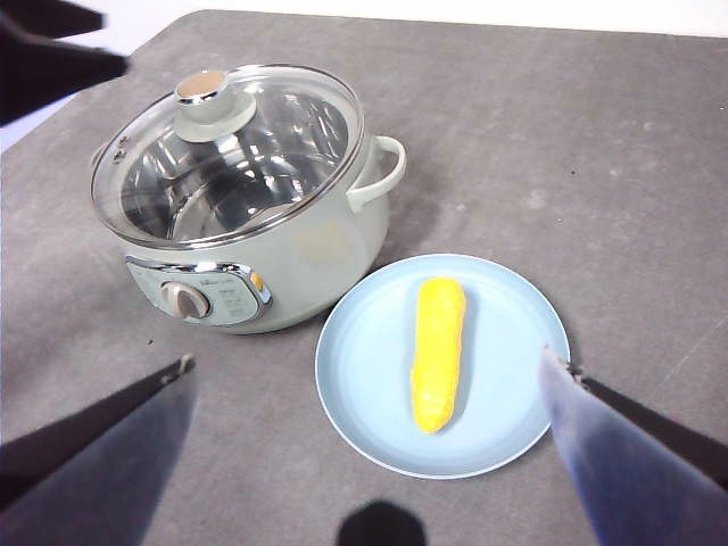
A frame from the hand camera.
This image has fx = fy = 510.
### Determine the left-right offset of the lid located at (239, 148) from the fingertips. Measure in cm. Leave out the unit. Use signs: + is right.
-13

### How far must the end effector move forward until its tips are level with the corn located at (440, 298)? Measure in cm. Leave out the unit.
26

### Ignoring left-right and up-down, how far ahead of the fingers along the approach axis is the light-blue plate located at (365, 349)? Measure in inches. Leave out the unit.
11

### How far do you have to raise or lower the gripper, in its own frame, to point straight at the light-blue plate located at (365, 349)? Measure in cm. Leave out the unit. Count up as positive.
-15

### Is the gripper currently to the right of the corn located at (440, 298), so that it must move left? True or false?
false

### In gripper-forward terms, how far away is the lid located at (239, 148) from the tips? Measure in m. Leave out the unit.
0.42

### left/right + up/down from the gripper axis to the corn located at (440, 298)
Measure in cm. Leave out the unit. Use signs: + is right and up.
(6, -10)

